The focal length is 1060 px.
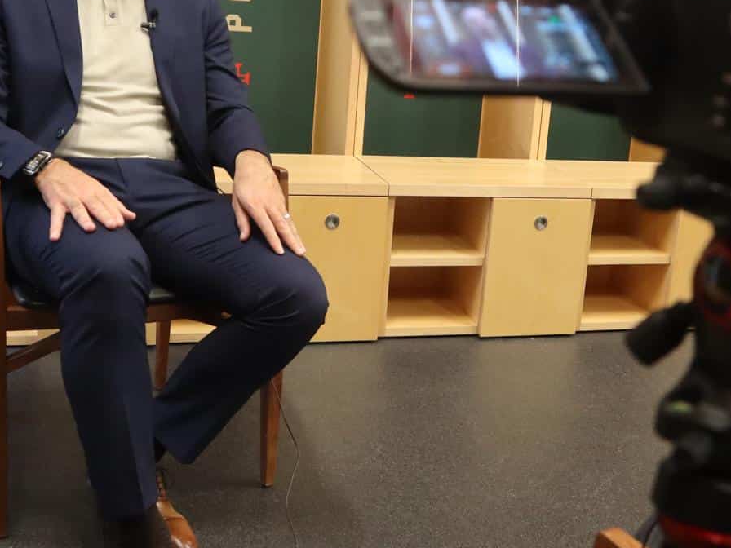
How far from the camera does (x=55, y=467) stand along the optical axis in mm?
2318

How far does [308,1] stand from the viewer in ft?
12.0

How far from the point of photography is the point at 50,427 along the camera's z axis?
2496 millimetres

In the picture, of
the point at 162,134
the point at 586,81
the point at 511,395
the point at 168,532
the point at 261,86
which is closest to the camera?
the point at 586,81

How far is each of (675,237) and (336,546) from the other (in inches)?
69.2

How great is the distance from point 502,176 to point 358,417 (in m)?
0.97

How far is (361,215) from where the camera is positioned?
118 inches

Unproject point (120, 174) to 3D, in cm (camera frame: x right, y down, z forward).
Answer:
(-49, -20, 216)

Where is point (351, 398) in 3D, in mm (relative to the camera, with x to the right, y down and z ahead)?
(-34, 315, 2755)

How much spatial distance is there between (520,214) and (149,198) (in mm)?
1351

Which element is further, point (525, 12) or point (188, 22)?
point (188, 22)

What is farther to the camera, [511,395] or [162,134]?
[511,395]

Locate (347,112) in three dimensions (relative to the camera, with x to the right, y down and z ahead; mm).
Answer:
(-55, -514, 3354)

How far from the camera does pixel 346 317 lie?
10.2ft

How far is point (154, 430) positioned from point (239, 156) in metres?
0.58

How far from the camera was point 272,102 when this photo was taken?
3.71m

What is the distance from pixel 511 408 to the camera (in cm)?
275

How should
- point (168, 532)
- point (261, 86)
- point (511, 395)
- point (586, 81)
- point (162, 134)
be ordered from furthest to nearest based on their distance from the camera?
point (261, 86), point (511, 395), point (162, 134), point (168, 532), point (586, 81)

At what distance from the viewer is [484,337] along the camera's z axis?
3.25 m

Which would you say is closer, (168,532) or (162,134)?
(168,532)

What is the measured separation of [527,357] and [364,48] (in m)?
2.58

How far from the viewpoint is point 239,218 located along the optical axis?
82.5 inches

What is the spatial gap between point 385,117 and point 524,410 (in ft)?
4.80
